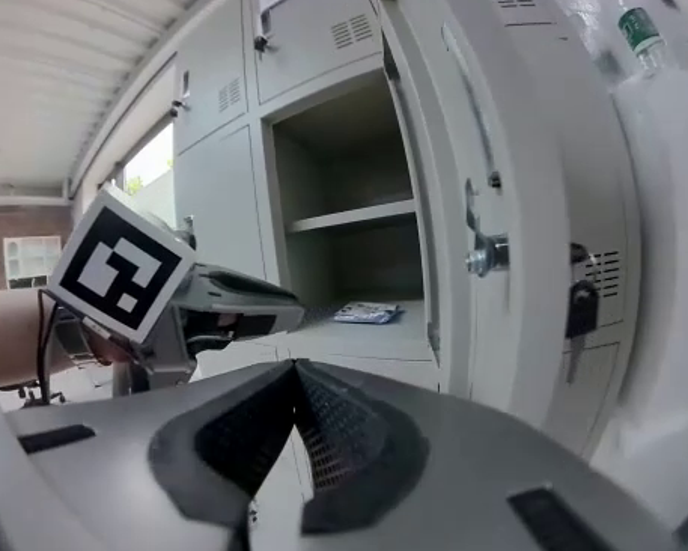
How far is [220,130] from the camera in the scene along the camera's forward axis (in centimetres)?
38.3

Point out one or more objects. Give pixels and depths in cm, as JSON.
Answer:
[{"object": "small flat blue-and-white packet", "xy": [363, 312], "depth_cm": 44.6}]

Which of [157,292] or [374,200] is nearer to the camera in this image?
[157,292]

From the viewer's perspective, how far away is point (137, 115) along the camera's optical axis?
4.024 feet

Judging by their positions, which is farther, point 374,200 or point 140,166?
point 140,166

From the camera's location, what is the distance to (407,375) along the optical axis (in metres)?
0.349

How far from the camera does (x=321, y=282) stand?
1.979 feet

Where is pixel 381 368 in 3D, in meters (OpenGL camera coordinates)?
(0.062, -0.147, -0.361)

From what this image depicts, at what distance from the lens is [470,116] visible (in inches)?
4.13

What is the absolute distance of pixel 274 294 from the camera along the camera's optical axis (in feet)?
0.684

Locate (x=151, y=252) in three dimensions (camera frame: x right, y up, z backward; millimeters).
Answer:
(-98, 10, -91)

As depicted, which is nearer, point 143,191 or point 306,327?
point 306,327

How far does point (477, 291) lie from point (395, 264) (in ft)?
1.890

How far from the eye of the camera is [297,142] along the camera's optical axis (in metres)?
0.496

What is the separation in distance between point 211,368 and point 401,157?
2.661ft

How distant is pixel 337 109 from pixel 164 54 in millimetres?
1854

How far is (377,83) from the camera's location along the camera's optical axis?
29.9cm

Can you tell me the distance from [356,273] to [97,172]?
12.004ft
